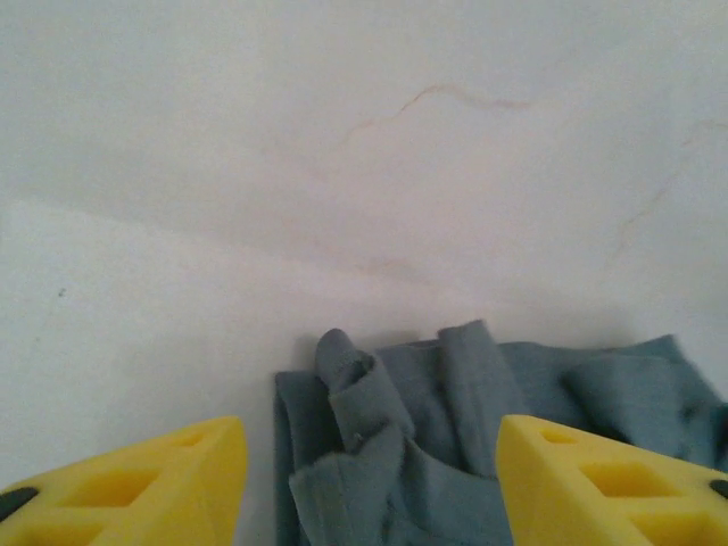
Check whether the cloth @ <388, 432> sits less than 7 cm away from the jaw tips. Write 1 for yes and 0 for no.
1
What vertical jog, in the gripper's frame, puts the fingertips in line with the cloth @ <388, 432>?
down 3.5 cm
